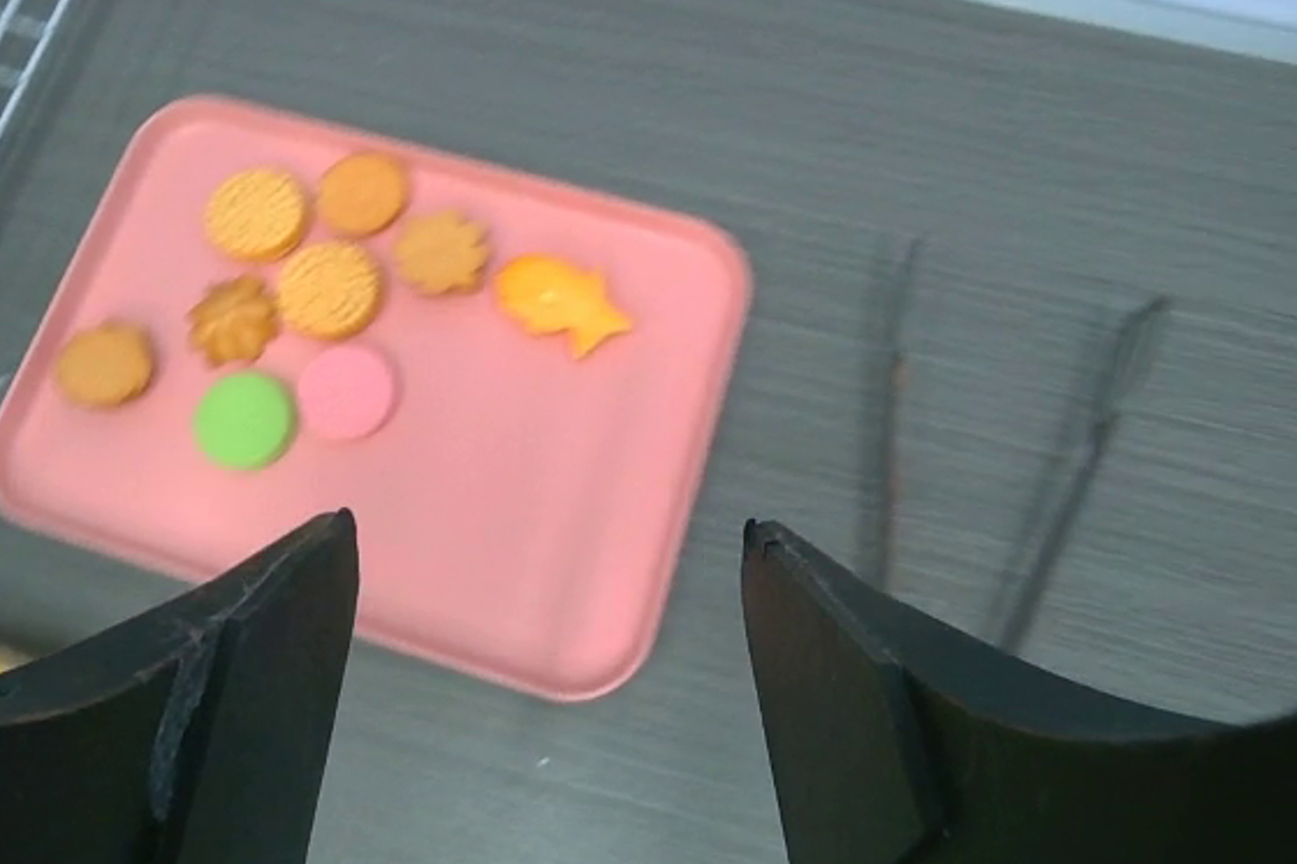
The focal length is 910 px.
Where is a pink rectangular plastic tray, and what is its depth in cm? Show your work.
Position in the image: (524, 489)
Edge pixels: (55, 295), (698, 481)
Apparent size = sqrt((698 - 55)^2 + (481 - 295)^2) = 669 px
Actual size ≈ 30.7 cm
Depth = focal length * actual size / apparent size = 910 * 30.7 / 669 = 41.8 cm
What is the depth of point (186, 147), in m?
0.447
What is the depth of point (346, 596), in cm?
14.2
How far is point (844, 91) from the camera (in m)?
0.442
